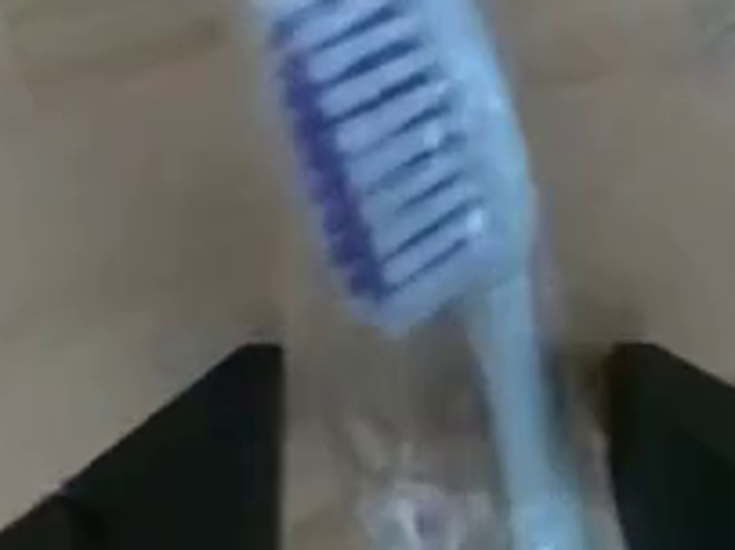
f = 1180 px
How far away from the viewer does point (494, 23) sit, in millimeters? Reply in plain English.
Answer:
Point (494, 23) sits 90mm from the camera.
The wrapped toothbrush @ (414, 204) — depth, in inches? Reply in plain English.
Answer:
The wrapped toothbrush @ (414, 204) lies at roughly 3.6in from the camera.
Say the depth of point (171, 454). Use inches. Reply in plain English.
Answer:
Measured from the camera, point (171, 454) is 3.2in away.
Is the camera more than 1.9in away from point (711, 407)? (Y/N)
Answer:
Y.
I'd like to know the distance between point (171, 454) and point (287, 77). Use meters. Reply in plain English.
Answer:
Taking depth into account, point (171, 454) and point (287, 77) are 0.029m apart.
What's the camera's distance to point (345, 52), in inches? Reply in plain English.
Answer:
Point (345, 52) has a depth from the camera of 3.4in.
